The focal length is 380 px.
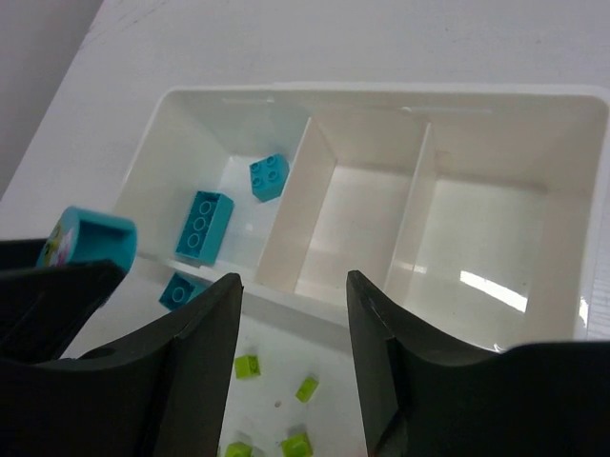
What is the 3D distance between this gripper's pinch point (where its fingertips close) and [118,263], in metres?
0.11

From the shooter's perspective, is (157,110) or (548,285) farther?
(157,110)

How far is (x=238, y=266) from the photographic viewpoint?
1.094 feet

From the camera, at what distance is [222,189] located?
37.2 centimetres

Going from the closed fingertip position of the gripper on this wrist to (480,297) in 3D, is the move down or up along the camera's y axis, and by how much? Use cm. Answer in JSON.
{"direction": "down", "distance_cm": 2.4}

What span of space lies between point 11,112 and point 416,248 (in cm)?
67.5

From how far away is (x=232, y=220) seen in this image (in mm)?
353

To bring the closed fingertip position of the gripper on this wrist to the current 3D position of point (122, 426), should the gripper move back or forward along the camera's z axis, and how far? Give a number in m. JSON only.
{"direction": "back", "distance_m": 0.091}

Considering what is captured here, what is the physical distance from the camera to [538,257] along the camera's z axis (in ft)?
0.78

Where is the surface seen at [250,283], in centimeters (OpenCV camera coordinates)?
(-3.2, 3.0, 21.5)

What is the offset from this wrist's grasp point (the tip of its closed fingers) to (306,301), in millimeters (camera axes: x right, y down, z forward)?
(5, 17, 48)

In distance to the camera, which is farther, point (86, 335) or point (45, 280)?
point (86, 335)

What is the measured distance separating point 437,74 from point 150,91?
35.5cm

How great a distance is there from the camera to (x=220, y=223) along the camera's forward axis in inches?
13.49

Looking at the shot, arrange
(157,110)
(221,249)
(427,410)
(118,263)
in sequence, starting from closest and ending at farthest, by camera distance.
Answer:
(427,410) → (118,263) → (157,110) → (221,249)

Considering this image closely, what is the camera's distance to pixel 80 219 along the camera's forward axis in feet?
0.62

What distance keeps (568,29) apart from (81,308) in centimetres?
37.7

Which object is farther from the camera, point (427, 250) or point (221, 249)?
point (221, 249)

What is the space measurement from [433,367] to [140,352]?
5.4 centimetres

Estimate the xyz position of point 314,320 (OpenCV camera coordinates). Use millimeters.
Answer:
(5, 69, 291)

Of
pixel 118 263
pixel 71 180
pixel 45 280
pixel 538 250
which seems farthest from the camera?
pixel 71 180

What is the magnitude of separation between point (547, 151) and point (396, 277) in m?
0.11

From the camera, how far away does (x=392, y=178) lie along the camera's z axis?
0.977 ft

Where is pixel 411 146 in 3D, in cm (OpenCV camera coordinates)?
(7.2, -5.9, 26.1)

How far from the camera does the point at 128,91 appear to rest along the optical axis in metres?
0.50

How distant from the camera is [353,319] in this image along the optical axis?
0.421 feet

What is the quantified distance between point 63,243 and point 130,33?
1.612 feet
